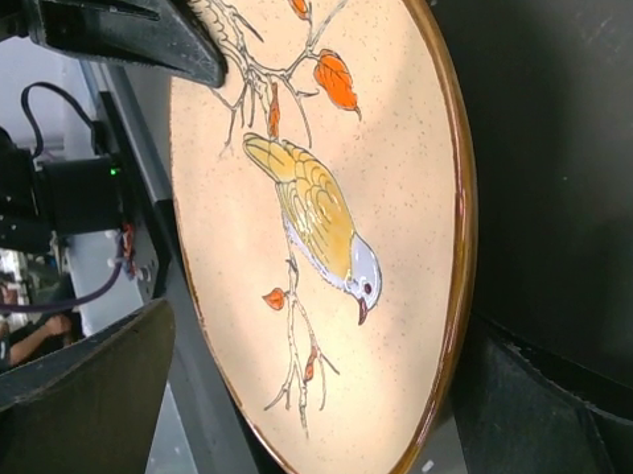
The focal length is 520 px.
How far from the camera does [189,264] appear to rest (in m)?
0.269

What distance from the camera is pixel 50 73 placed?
26.30 inches

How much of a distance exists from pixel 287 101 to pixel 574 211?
11.1 cm

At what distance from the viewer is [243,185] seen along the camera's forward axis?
0.232 meters

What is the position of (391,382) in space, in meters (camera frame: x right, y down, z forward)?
(0.022, 0.043, 0.153)

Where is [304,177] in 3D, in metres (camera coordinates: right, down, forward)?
(-0.004, -0.022, 0.188)

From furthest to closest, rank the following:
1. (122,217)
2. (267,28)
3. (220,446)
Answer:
1. (122,217)
2. (220,446)
3. (267,28)

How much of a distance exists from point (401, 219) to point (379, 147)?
22 mm

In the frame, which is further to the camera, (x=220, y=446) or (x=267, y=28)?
(x=220, y=446)

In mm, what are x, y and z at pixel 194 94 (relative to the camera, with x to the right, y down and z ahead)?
(-57, -67, 242)

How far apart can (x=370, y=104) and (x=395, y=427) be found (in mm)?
93

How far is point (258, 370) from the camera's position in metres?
0.236

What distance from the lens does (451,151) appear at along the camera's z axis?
11.4cm

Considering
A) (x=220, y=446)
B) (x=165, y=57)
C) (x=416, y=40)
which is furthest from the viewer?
(x=220, y=446)

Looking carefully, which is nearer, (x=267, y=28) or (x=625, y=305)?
(x=625, y=305)

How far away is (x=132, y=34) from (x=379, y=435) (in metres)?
0.191

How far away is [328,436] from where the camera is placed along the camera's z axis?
0.189 metres

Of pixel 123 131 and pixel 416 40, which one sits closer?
pixel 416 40

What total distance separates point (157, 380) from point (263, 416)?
4.29 inches

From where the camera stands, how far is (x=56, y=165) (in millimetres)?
414

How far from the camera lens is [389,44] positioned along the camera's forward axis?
12.9 cm

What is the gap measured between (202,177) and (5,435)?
0.195 metres

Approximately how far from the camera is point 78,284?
0.843m
